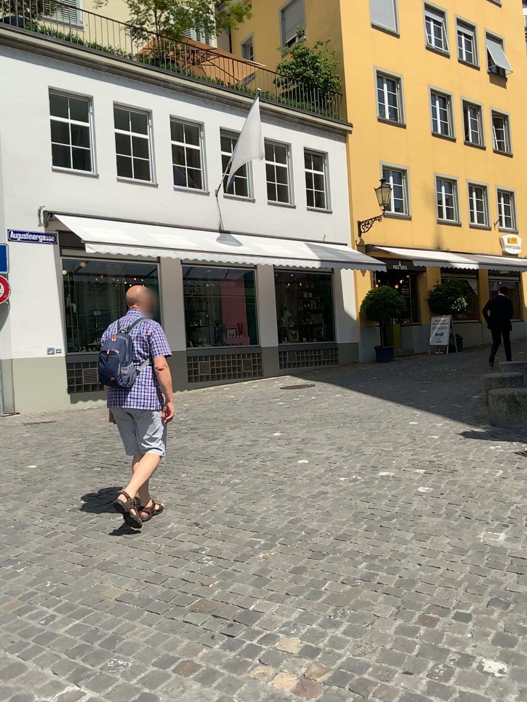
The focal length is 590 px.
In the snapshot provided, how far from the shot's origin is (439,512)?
3.88 m

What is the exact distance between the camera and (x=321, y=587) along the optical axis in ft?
9.60

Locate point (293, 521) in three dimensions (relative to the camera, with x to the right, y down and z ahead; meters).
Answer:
(0.19, 1.13, 3.85)

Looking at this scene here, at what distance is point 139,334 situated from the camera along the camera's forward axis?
396 cm

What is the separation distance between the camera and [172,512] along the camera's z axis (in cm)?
420

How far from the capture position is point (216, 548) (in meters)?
3.51

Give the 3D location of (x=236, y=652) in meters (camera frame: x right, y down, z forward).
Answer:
(-0.12, 1.25, 2.41)

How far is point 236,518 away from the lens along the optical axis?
397 centimetres

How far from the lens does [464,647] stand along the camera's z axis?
2359 millimetres

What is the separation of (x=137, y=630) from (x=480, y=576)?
1.71m

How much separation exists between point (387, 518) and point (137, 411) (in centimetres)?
182

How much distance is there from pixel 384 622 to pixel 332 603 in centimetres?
28

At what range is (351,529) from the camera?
3654 millimetres

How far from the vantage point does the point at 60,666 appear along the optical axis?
239cm

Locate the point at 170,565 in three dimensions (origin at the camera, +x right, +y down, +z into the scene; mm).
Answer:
(-535, 1224, 3314)
